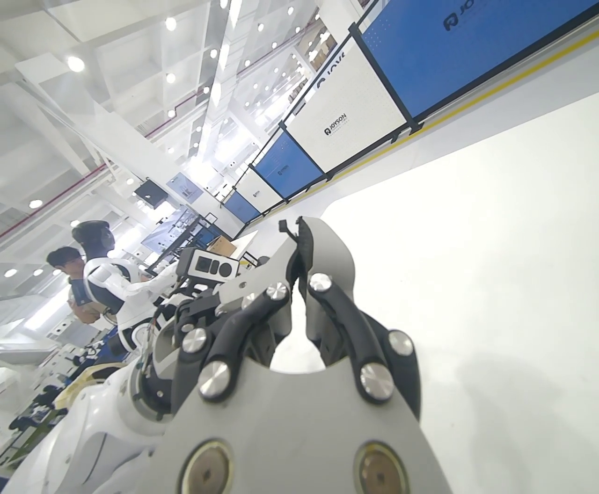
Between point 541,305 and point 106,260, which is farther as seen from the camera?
point 106,260

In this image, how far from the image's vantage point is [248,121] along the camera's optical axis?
5.423 metres

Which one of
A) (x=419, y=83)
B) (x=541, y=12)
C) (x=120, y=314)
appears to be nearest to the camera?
(x=120, y=314)

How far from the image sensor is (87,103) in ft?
9.975

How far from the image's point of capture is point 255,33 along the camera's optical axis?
445.2 centimetres

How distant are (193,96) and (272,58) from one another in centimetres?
213.0

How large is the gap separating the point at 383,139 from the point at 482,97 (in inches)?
37.49

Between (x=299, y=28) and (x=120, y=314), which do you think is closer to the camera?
(x=120, y=314)

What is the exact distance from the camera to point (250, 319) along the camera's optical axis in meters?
0.078

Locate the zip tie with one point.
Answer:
(283, 226)

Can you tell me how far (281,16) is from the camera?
4601 millimetres

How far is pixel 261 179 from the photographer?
4.085 m

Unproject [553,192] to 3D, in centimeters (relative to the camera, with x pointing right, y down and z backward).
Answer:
(27.2, -4.4, -23.6)

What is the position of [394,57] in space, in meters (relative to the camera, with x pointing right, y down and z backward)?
(0.741, -1.596, -1.900)

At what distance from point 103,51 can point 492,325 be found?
193.47 inches

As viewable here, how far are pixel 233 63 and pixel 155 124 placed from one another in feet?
6.823

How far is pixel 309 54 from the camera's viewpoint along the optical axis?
5183 millimetres

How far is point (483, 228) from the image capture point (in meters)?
0.268
